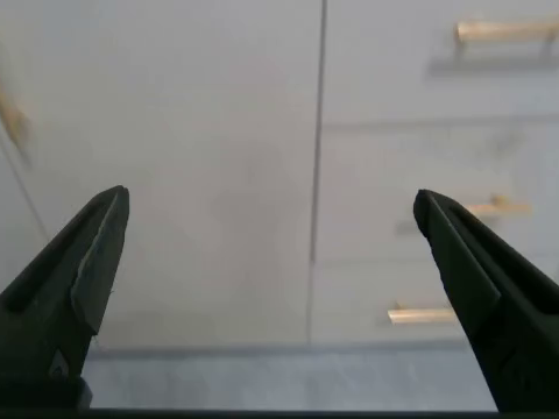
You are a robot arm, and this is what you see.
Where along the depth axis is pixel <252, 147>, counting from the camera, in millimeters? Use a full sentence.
The estimated depth of pixel <252, 147> from the camera is 496 mm.

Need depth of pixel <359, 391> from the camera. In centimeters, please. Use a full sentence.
In this image, the depth of pixel <359, 391> is roughly 71 cm.

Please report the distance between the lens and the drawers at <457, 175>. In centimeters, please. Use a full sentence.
The distance from the camera to the drawers at <457, 175> is 56 cm.

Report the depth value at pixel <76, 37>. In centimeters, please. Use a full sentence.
Measured from the camera, pixel <76, 37> is 38 cm away.

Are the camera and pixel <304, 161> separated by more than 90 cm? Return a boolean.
False

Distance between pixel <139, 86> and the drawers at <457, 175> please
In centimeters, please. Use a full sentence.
Pixel <139, 86> and the drawers at <457, 175> sit about 45 cm from each other.

